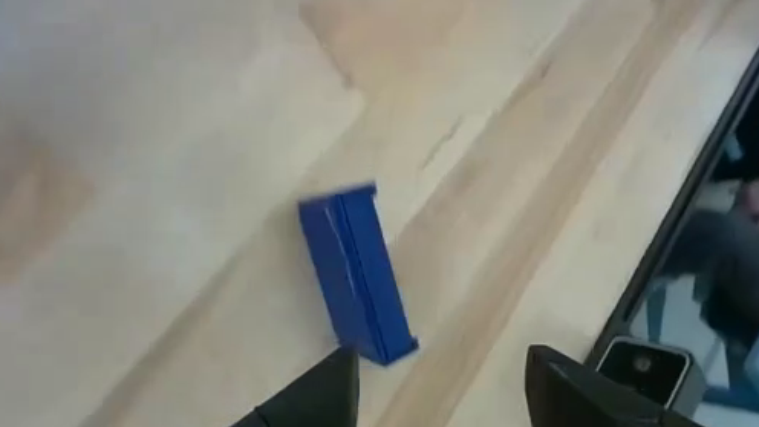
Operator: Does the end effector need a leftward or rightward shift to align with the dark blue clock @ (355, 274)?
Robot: Left
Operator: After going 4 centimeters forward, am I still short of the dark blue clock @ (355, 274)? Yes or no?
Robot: Yes
